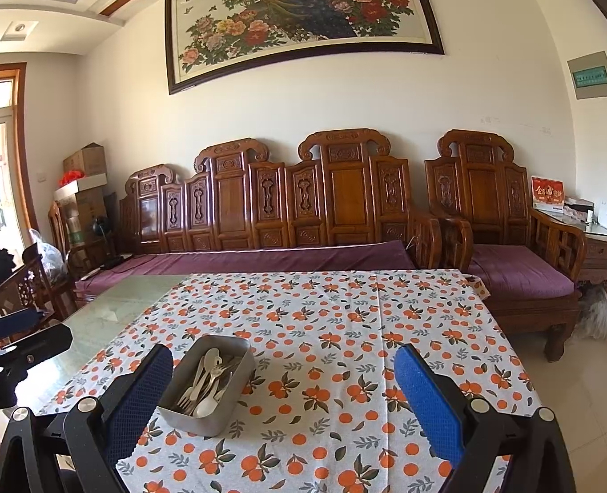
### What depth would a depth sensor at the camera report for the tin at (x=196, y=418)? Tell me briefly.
About 31.7 cm from the camera.

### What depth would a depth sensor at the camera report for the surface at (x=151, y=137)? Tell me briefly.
About 172.0 cm from the camera.

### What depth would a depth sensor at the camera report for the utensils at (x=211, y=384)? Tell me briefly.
About 43.5 cm from the camera.

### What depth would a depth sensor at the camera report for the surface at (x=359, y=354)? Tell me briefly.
About 51.3 cm from the camera.

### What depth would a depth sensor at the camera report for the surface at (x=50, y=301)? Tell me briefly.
About 97.8 cm from the camera.

